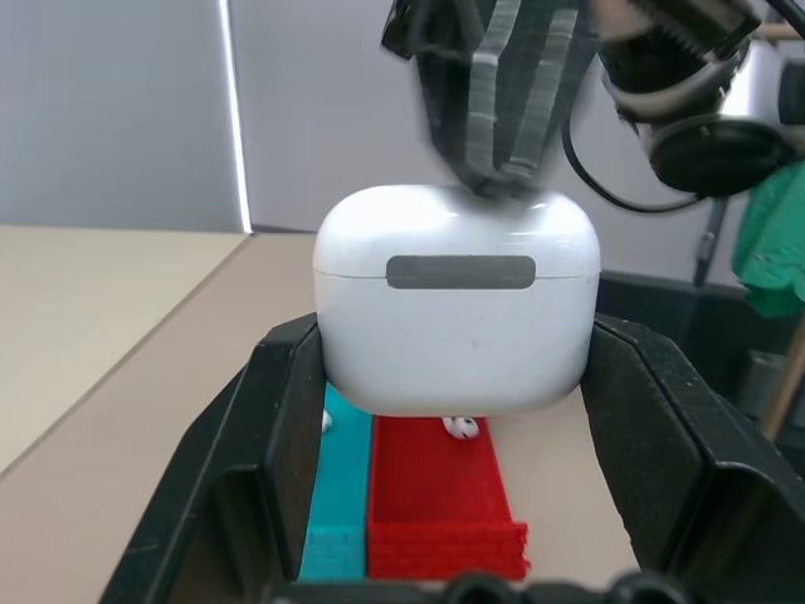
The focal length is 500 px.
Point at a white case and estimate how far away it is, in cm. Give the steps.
Location: (457, 296)
Edges: (316, 300), (595, 300)
Apparent size = 595 − 316 = 279 px
Physical size ≈ 4.8 cm
Depth = focal length × physical size / apparent size = 500 × 4.8 / 279 = 8.6 cm
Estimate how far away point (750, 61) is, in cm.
25.2
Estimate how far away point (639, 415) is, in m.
0.072
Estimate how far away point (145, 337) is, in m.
0.455
